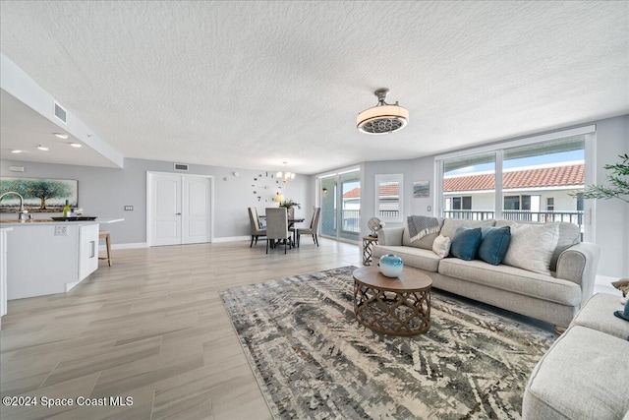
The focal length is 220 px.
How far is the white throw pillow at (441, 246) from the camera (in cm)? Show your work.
Opposite edges: (441, 234), (441, 258)
Actual size ≈ 31.3 cm
Size in the image = 258 - 234 = 24 px
Distance from the camera = focal length × actual size / size in the image = 220 × 31.3 / 24 = 286.9 cm
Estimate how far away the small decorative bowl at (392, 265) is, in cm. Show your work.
Opposite edges: (378, 265), (403, 265)
Actual size ≈ 24.1 cm
Size in the image = 403 - 378 = 25 px
Distance from the camera = focal length × actual size / size in the image = 220 × 24.1 / 25 = 212.1 cm
